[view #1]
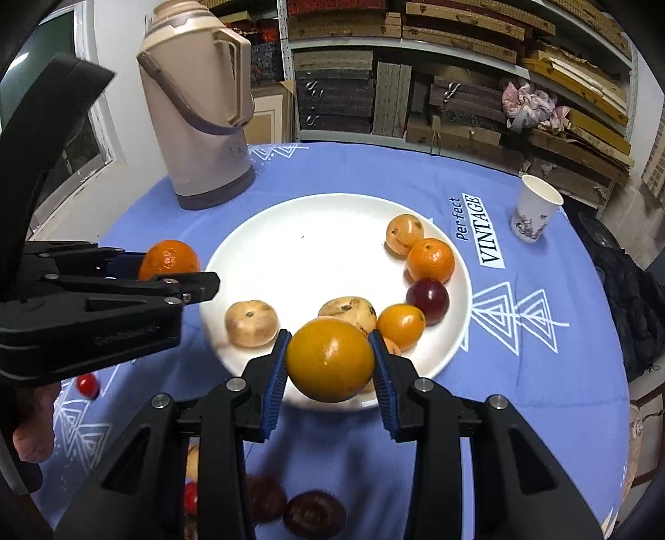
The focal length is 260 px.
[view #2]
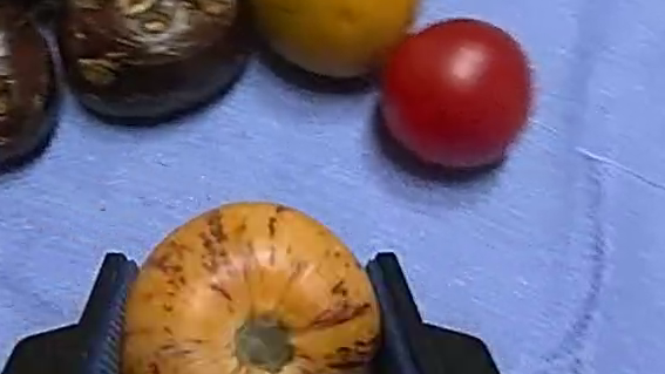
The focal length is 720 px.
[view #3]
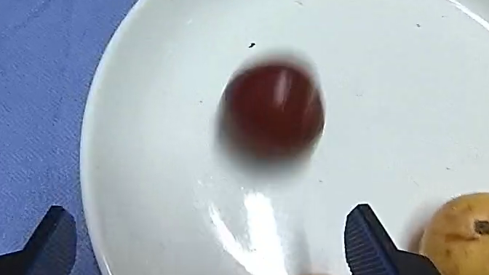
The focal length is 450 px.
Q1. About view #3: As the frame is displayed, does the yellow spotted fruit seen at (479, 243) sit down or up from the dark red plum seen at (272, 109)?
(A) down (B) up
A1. (A) down

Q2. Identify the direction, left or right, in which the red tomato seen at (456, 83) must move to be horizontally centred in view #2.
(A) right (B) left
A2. (B) left

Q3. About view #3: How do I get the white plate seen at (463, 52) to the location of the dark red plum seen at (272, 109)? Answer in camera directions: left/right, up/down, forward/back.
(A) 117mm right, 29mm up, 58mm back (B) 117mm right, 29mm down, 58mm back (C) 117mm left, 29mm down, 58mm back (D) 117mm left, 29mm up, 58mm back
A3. (C) 117mm left, 29mm down, 58mm back

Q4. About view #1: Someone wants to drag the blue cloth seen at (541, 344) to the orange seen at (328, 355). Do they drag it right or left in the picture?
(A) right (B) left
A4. (B) left

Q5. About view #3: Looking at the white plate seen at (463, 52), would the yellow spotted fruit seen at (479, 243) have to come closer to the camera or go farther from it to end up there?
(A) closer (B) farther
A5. (B) farther

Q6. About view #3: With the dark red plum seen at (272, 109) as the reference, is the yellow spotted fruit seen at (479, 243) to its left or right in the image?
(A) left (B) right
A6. (B) right

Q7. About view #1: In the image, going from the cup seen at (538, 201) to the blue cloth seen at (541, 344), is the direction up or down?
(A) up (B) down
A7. (B) down

